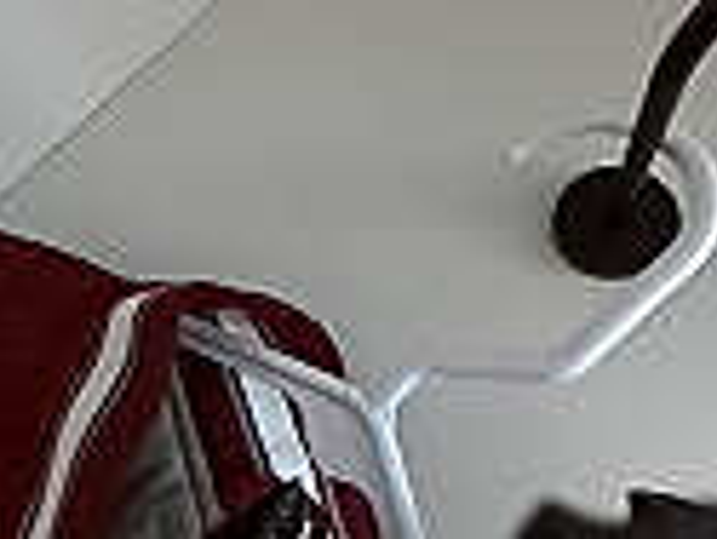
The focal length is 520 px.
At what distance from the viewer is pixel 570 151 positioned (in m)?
0.214

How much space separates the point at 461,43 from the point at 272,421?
19.1cm

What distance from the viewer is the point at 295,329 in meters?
0.189

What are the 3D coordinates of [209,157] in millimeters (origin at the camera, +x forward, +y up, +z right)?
(273, 58, -78)

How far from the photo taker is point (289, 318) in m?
0.187

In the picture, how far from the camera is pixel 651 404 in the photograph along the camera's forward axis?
17.7 centimetres

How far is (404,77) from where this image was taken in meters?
0.251

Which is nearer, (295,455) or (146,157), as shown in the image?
(295,455)

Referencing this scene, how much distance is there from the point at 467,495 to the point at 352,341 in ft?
0.242

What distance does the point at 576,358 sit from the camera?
0.184m

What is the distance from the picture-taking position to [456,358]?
19.7cm

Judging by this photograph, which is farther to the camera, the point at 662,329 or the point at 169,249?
the point at 169,249

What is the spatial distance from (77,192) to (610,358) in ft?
0.932

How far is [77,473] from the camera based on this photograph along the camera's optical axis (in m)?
0.145

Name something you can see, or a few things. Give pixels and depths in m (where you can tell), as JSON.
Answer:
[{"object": "dark peg", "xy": [616, 220], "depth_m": 0.190}, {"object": "hanger", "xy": [587, 346]}]

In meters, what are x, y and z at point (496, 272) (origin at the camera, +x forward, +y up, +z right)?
(0.207, -0.001, 0.056)

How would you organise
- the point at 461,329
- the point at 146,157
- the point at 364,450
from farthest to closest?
the point at 146,157 → the point at 461,329 → the point at 364,450
